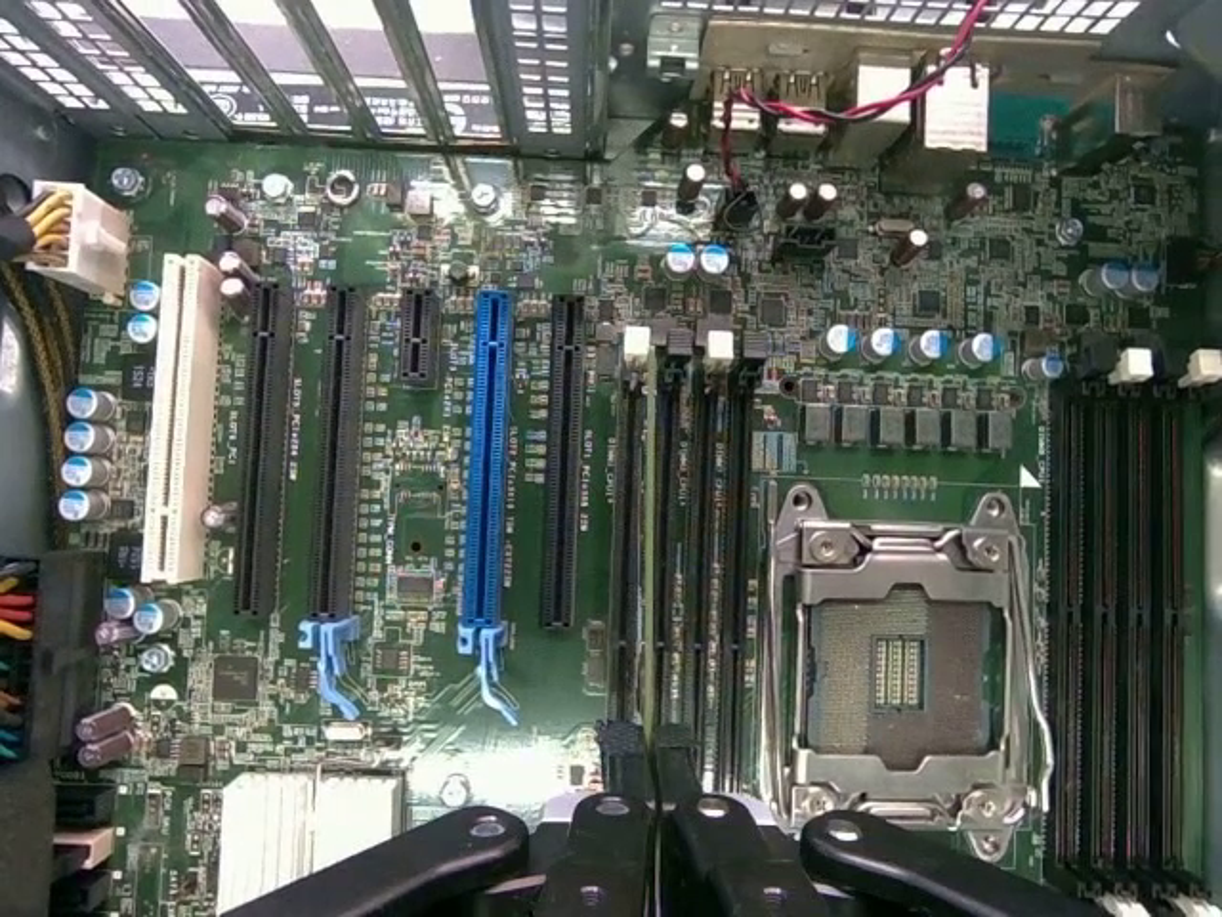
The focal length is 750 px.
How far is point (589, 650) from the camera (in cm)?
21.2
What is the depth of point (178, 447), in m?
0.198
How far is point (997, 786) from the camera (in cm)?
21.0
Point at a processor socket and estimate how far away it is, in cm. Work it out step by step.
Pixel: (898, 660)
Endpoints: (761, 665), (1038, 679)
Size in pixels = sqrt((1038 - 761)^2 + (679 - 665)^2) = 277 px
Physical size ≈ 7.9 cm
Depth = focal length * physical size / size in pixels = 750 * 7.9 / 277 = 21.4 cm
